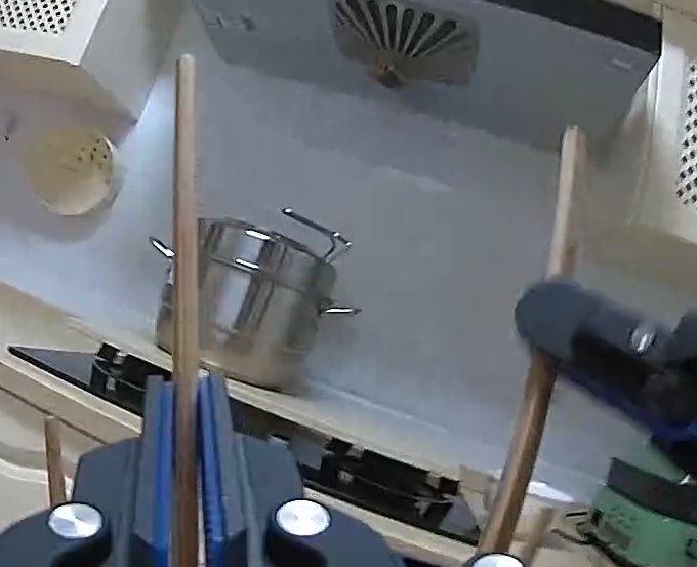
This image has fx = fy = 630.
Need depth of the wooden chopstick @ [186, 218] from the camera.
13.5 centimetres
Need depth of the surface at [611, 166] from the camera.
117.7 centimetres
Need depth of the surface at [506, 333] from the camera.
127.9 centimetres
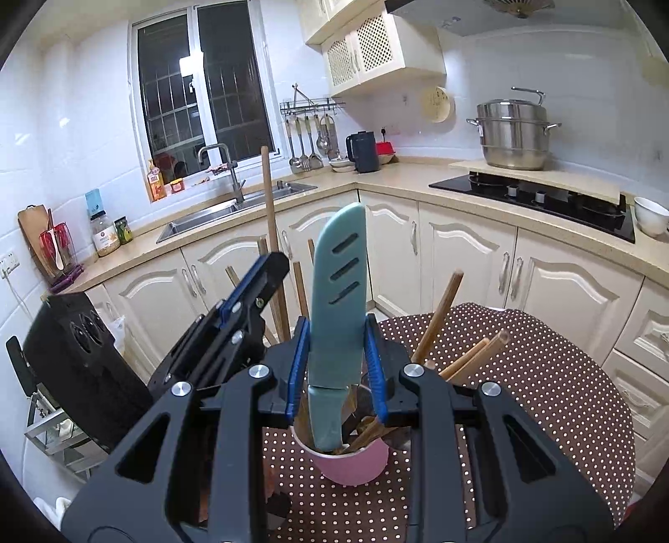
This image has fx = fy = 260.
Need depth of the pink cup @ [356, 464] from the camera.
15.9 centimetres
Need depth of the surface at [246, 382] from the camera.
6.8 centimetres
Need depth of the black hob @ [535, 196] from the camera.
55.5 centimetres
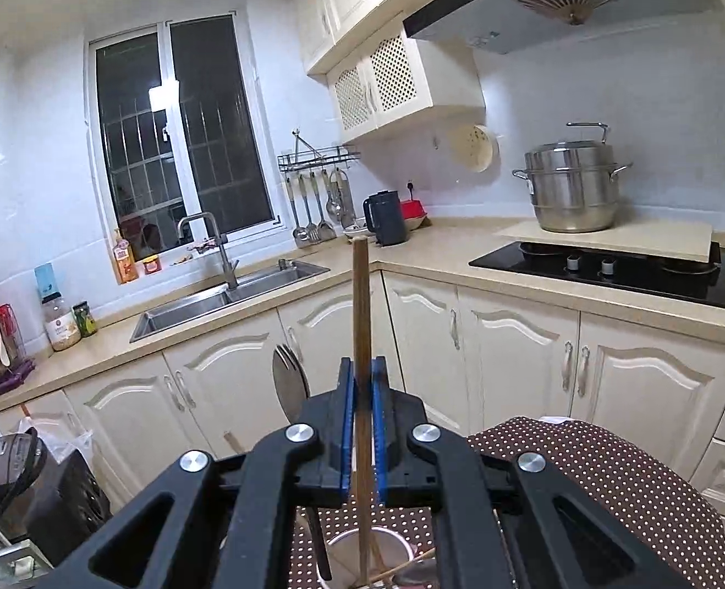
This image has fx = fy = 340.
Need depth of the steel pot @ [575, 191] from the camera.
72.6 centimetres
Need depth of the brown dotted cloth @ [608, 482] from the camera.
28.8 centimetres
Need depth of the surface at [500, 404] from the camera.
95.1 centimetres
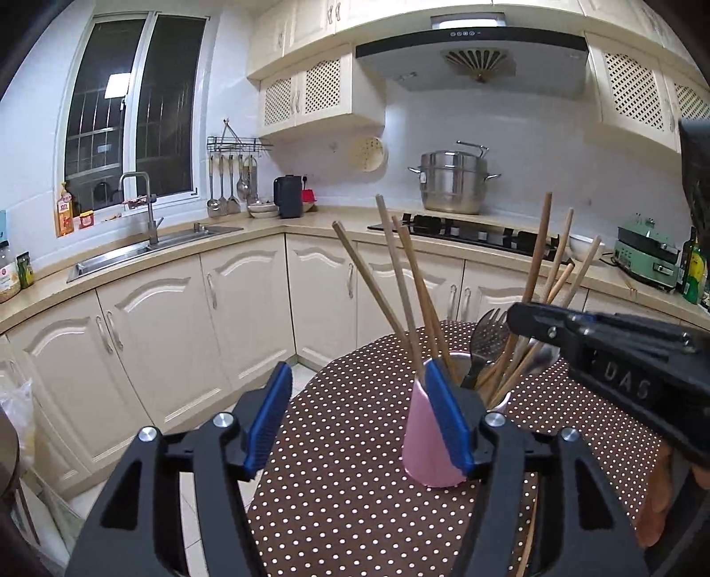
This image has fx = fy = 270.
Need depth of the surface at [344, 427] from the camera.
28.0 centimetres
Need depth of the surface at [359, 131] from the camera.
138.7 centimetres
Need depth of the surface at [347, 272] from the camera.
105.4 centimetres
